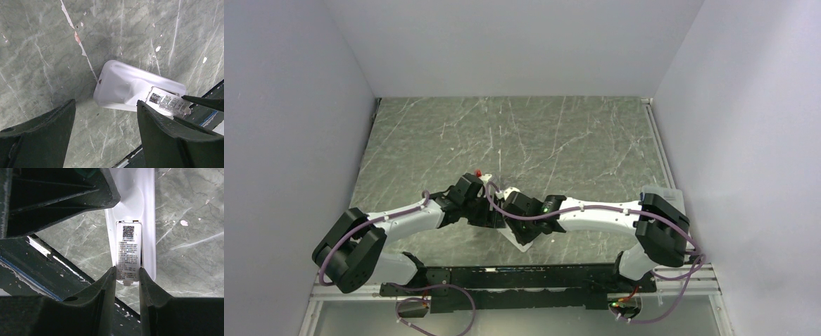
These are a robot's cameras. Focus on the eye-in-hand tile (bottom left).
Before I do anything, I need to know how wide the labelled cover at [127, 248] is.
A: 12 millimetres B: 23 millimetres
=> B
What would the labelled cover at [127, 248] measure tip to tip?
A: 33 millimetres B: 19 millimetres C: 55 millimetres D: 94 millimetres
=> C
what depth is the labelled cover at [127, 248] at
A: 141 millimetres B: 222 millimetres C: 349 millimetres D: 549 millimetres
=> A
